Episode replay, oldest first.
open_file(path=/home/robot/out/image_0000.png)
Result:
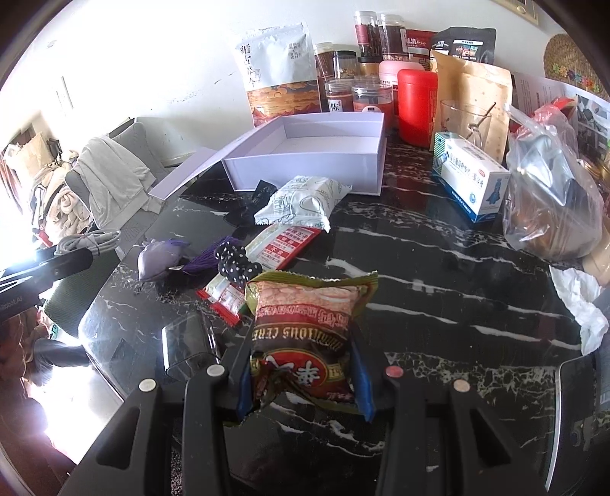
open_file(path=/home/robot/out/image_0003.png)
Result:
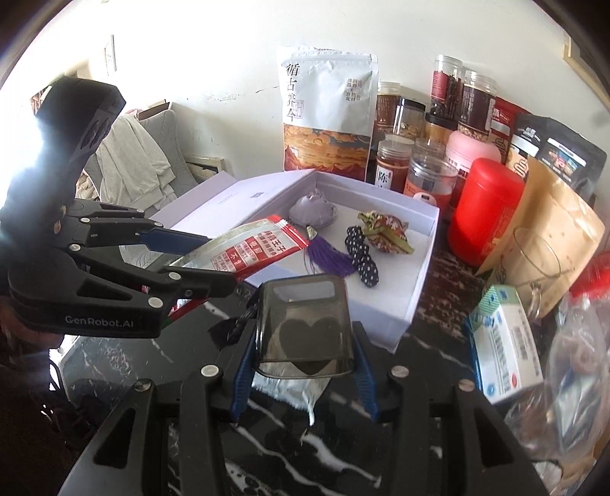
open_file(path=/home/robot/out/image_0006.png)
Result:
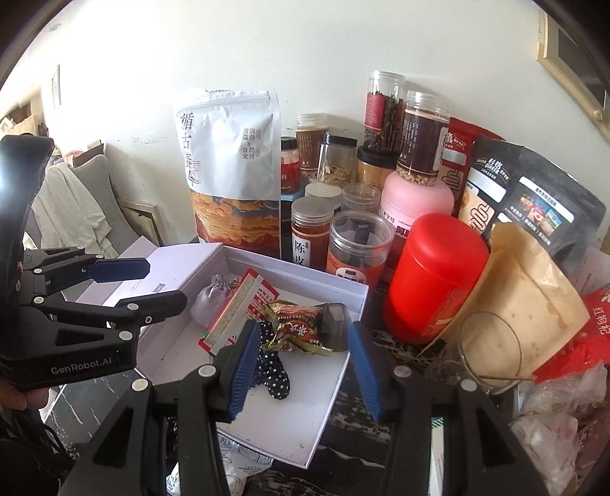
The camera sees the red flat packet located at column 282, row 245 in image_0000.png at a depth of 24.3 cm.
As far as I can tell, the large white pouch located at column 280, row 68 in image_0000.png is 36.9 cm from the camera.
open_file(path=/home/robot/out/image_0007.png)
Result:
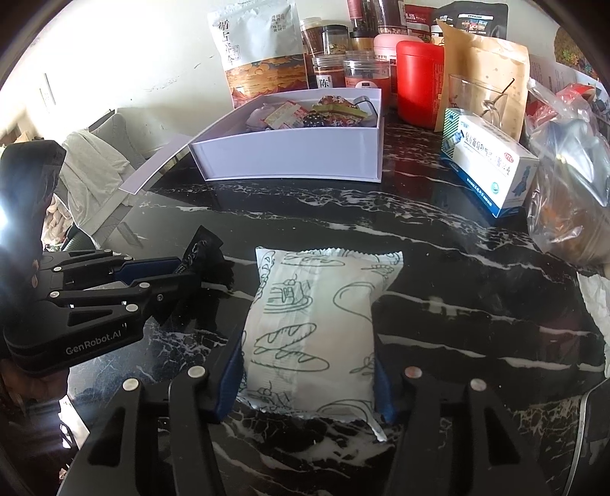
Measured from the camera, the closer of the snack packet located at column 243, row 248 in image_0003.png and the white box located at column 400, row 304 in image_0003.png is the snack packet.
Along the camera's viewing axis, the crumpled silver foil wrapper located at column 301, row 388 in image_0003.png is 16.8 cm out.
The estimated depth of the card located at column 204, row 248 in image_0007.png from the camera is 17.0 cm.
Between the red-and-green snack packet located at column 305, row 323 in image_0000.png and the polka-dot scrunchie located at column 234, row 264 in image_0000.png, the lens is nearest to the red-and-green snack packet.
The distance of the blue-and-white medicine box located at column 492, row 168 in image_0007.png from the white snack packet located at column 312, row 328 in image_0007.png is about 22.4 cm.
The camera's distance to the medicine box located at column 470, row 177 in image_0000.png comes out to 21.2 cm.
